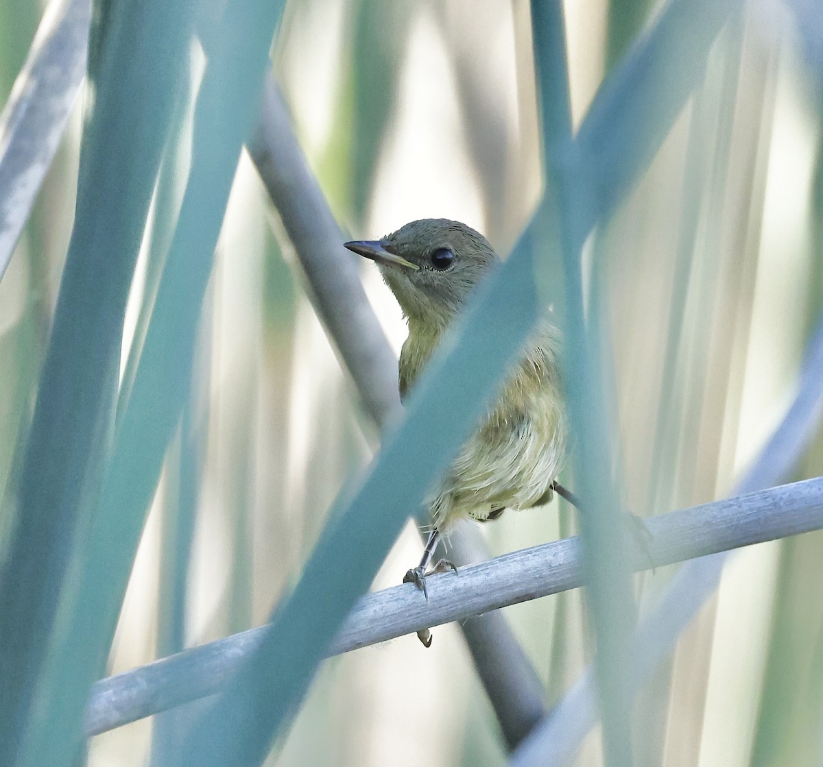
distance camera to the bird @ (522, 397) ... 30 centimeters
